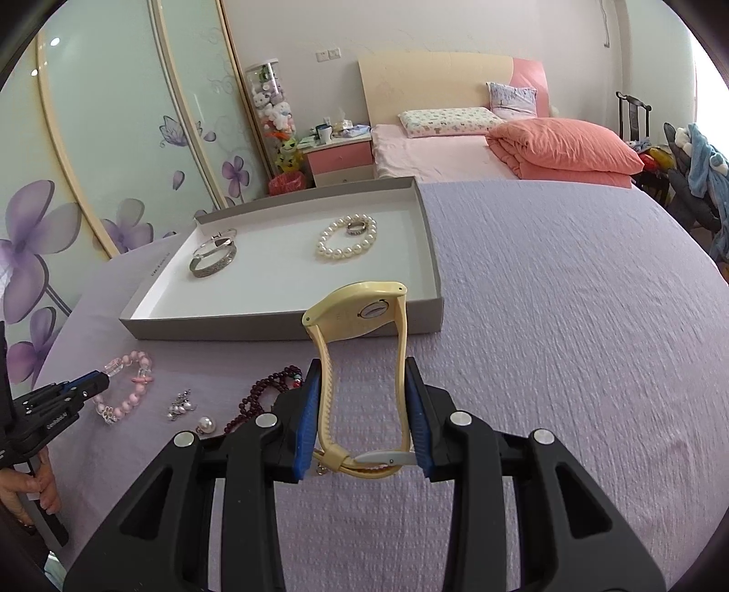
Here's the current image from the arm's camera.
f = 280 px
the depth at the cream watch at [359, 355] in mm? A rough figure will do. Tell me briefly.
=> About 193mm from the camera.
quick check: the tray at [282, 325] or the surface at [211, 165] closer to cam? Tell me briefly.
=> Should be the tray at [282, 325].
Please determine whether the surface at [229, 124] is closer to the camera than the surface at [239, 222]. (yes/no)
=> No
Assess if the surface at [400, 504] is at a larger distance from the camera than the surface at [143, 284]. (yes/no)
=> No
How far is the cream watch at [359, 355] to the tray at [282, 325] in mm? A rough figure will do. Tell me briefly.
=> Straight line: 59mm.
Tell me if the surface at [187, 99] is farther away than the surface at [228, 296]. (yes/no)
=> Yes
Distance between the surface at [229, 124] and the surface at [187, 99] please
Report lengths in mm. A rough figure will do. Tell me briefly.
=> Estimated: 475mm.
